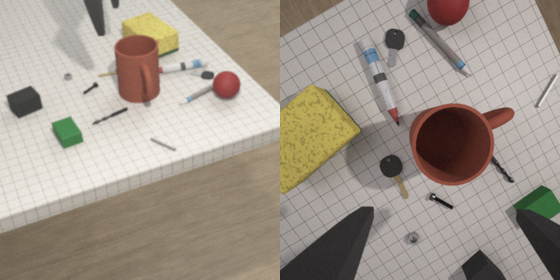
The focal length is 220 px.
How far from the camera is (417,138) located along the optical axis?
0.251 m

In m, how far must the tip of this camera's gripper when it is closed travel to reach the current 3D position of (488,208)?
0.150

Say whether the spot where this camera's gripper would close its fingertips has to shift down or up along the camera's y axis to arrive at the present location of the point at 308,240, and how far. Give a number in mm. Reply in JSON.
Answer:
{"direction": "down", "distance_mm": 72}

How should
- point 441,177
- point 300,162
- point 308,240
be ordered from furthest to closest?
point 308,240 > point 300,162 > point 441,177

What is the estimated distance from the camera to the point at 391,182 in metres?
0.259

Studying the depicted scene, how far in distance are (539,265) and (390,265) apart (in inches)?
7.66

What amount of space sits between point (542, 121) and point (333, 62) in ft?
0.830

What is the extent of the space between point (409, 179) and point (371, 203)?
54 mm

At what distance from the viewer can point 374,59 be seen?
0.229 m

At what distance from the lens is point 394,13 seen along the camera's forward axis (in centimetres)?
23.8

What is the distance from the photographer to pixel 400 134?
0.253 meters

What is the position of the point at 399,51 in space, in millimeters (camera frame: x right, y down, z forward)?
(-23, -98, 243)

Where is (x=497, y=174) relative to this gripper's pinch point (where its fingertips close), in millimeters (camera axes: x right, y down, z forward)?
(78, -6, 124)

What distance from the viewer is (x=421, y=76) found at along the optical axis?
0.812 ft

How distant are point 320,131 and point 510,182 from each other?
22.2 centimetres

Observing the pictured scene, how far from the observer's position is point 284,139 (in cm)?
20.6

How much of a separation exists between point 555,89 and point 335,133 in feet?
0.837

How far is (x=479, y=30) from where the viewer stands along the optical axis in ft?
0.810

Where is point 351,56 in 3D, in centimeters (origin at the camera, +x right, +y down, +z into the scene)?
(-7.5, -9.2, 23.9)

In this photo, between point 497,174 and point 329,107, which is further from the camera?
point 497,174

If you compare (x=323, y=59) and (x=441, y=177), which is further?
(x=323, y=59)

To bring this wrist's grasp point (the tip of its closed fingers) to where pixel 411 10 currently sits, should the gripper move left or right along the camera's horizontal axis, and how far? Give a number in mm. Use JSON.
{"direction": "left", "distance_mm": 25}

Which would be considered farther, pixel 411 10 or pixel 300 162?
pixel 411 10

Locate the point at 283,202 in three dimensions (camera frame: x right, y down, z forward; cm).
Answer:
(-15.8, 7.2, 25.2)

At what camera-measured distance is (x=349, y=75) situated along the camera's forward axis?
0.793 feet

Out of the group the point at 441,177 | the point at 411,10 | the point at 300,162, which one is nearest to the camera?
the point at 441,177

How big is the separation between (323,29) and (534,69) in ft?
0.793
